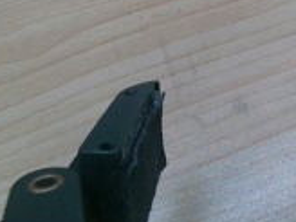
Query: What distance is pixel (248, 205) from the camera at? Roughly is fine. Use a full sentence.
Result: Pixel (248, 205) lies at roughly 5 in from the camera.
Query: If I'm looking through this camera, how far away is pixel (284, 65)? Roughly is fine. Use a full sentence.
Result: Seen from the camera, pixel (284, 65) lies at a depth of 6 in.
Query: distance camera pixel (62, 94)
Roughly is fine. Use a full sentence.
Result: The camera sees pixel (62, 94) at a depth of 6 in.
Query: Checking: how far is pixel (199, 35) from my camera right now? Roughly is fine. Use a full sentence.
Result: Relative to the camera, pixel (199, 35) sits at a depth of 6 in.
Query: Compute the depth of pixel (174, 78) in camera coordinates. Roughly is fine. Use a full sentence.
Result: The camera's distance to pixel (174, 78) comes out to 6 in.
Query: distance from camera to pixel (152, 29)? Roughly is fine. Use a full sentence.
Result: Measured from the camera, pixel (152, 29) is 7 in away.
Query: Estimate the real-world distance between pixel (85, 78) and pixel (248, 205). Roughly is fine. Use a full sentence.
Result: The 3D distance between pixel (85, 78) and pixel (248, 205) comes to 3 in.
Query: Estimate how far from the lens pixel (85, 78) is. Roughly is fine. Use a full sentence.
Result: Pixel (85, 78) sits 6 in from the camera.
